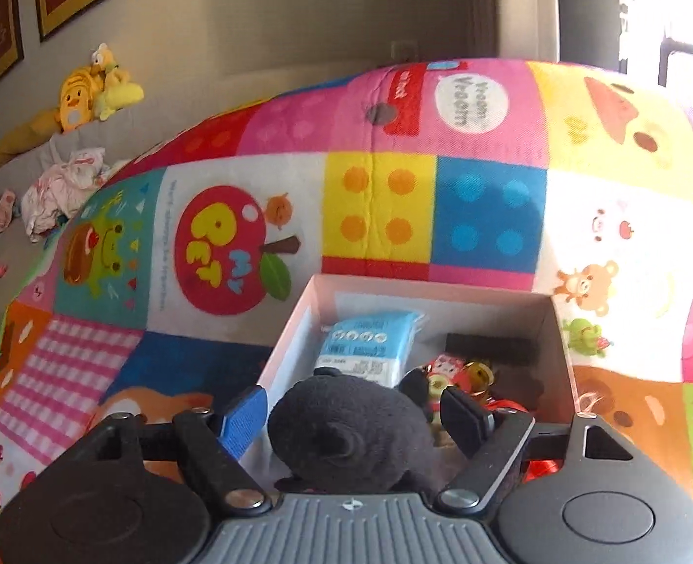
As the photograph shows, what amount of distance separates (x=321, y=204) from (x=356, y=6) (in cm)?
90.9

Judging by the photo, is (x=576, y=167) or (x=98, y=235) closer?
(x=576, y=167)

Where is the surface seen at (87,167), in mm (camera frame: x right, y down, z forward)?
(-789, -364, 870)

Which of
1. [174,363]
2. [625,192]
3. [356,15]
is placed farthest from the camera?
[356,15]

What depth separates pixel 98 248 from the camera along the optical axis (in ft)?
1.26

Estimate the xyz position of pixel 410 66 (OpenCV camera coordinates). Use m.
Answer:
(0.070, -0.245, 0.356)

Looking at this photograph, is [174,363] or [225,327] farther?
[225,327]

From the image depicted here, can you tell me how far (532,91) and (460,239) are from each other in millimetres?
171

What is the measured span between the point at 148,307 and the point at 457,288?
0.32m

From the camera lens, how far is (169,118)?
0.90 meters

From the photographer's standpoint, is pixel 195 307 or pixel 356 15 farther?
pixel 356 15

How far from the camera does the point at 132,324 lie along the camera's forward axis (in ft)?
1.21

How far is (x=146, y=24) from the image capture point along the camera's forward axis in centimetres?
91.0

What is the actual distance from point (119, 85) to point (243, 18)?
0.47 meters

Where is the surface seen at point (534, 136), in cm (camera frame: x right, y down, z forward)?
(16.5, -13.1, 27.4)

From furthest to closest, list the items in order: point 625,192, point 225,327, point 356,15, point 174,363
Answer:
point 356,15 → point 225,327 → point 174,363 → point 625,192

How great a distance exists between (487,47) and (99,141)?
3.879 feet

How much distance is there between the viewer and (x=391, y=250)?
0.32 m

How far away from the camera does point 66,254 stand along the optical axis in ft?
1.32

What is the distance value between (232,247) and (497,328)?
0.838 ft

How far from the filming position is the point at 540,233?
283 mm

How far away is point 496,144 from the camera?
283mm

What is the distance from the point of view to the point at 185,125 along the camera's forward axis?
2.956ft
